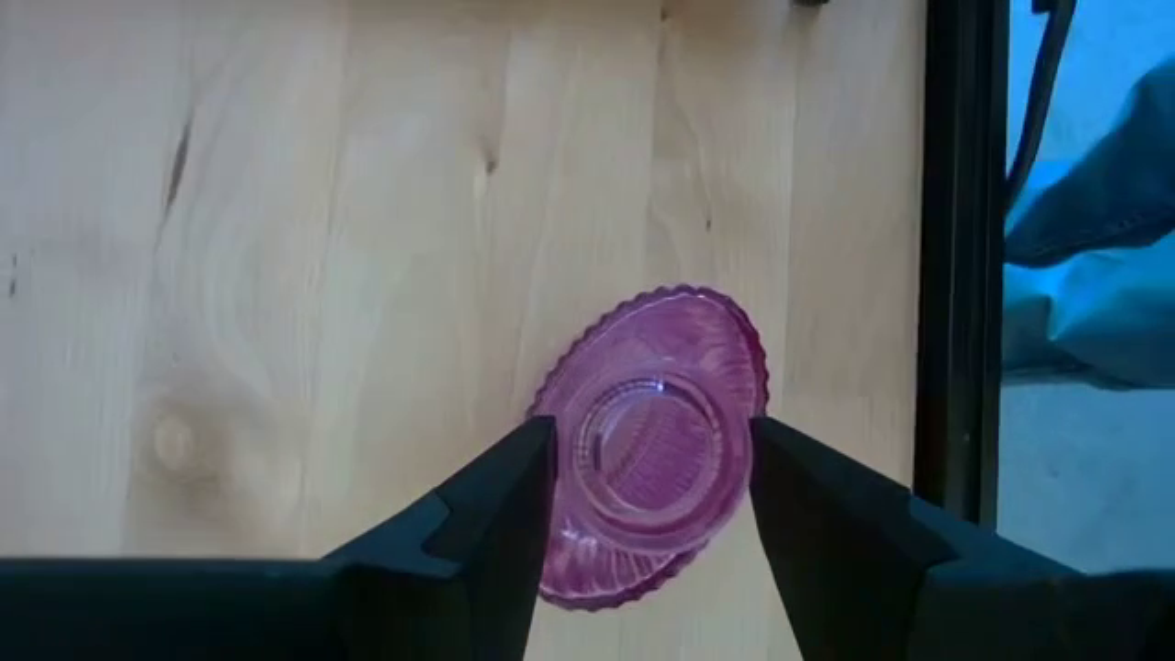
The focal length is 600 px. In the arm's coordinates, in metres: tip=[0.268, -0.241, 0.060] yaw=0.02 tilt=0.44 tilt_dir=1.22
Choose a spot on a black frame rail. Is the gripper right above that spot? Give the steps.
Black frame rail: pixel (957, 257)
Where the gripper would land: (645, 439)
Error right in the picture ≈ 0.121 m
Error up in the picture ≈ 0.051 m
Picture right, in the arm's axes = (cos(yaw), sin(yaw)) = (cos(0.02), sin(0.02)) = (1.000, 0.020)
Picture up, in the arm's axes = (-sin(yaw), cos(yaw)) = (-0.020, 1.000)
Move = error right · picture right + error up · picture up = 0.121 · (1.000, 0.020) + 0.051 · (-0.020, 1.000) = (0.120, 0.053) m
New position = tip + move = (0.268, -0.241) + (0.120, 0.053) = (0.388, -0.188) m
Distance to move = √(0.120² + 0.053²) = 0.131 m
Lined up (within 0.02 m)? 0.131 ≥ 0.02, so no
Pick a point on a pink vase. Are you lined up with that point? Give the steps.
Pink vase: pixel (647, 450)
Where the gripper would land: (645, 439)
Error right in the picture ≈ 0.000 m
Error up in the picture ≈ -0.002 m
Picture right, in the arm's axes = (cos(yaw), sin(yaw)) = (cos(0.02), sin(0.02)) = (1.000, 0.020)
Picture up, in the arm's axes = (-sin(yaw), cos(yaw)) = (-0.020, 1.000)
Move = error right · picture right + error up · picture up = 0.000 · (1.000, 0.020) + (-0.002) · (-0.020, 1.000) = (0.000, -0.002) m
New position = tip + move = (0.268, -0.241) + (0.000, -0.002) = (0.268, -0.243) m
Distance to move = √(0.000² + (-0.002)²) = 0.002 m
Lined up (within 0.02 m)? 0.002 < 0.02, so yes
